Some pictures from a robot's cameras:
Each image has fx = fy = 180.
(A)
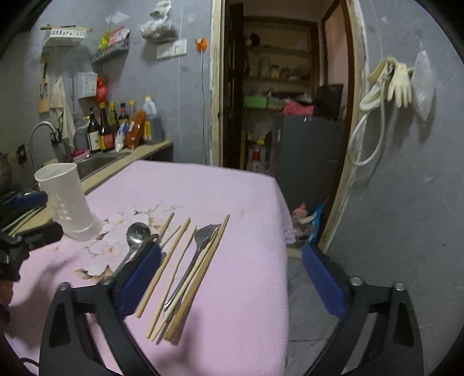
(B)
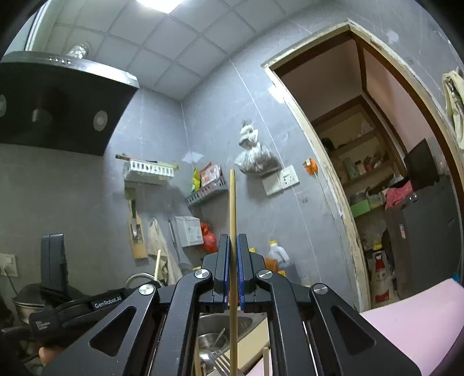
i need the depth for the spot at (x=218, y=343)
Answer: 21.0 inches.
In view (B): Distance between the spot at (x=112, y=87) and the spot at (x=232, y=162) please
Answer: 28.6 inches.
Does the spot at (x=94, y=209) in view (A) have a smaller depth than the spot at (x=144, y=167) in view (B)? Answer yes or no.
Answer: Yes.
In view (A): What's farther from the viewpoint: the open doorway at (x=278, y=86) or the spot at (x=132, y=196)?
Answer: The open doorway at (x=278, y=86).
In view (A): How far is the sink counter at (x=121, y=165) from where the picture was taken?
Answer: 22.1 inches.
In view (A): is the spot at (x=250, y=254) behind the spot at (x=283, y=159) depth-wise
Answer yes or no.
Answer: No.
